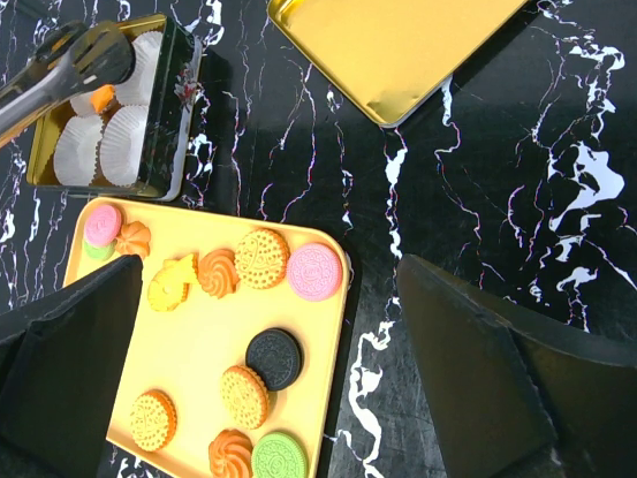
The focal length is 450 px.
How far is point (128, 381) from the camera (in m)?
0.423
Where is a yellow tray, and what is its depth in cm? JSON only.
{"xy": [182, 348], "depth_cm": 40.0}
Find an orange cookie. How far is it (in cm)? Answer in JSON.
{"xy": [243, 394], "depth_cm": 34.0}
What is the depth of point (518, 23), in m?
0.314
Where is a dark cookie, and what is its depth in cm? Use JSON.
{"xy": [274, 351], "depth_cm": 34.3}
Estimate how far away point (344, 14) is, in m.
0.380
